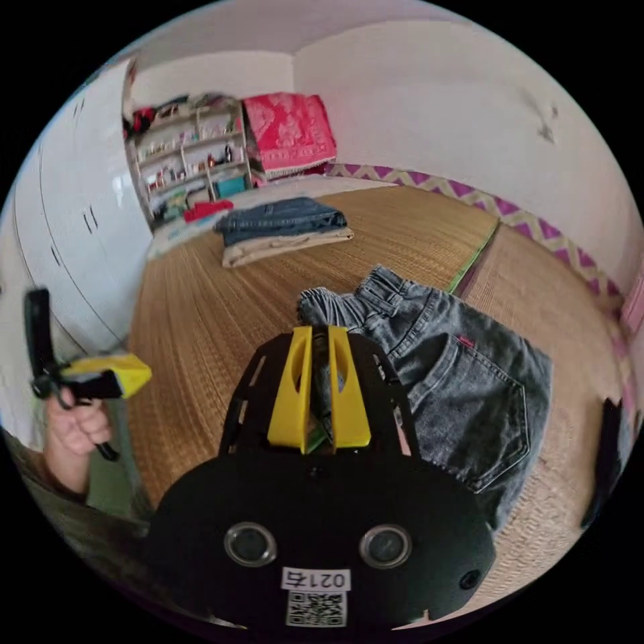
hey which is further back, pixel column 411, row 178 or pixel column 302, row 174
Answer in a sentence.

From the camera's viewpoint, the farther of pixel column 411, row 178 and pixel column 302, row 174 is pixel column 302, row 174.

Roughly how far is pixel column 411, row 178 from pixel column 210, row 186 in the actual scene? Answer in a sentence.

Taking depth into account, pixel column 411, row 178 and pixel column 210, row 186 are 2.94 metres apart.

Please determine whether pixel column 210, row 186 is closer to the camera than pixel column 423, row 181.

no

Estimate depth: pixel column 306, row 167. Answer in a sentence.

The depth at pixel column 306, row 167 is 2.28 metres.

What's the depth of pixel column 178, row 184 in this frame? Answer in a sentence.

The distance from the camera to pixel column 178, row 184 is 1.98 metres.

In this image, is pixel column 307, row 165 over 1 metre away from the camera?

yes

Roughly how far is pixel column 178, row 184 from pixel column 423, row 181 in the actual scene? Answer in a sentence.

The distance separating pixel column 178, row 184 and pixel column 423, row 181 is roughly 3.53 metres.

